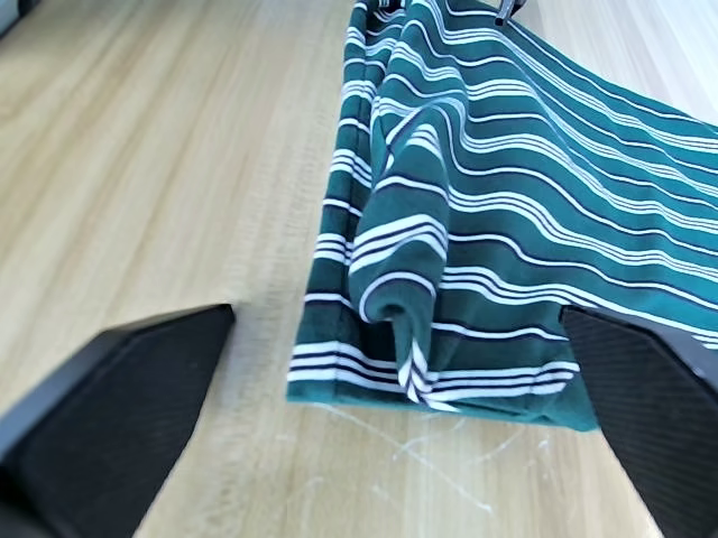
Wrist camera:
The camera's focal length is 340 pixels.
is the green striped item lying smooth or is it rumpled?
rumpled, with raised folds
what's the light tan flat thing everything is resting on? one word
table
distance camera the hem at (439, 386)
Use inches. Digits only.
4.0
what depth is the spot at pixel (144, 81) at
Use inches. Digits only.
5.1
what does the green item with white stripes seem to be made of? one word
fabric
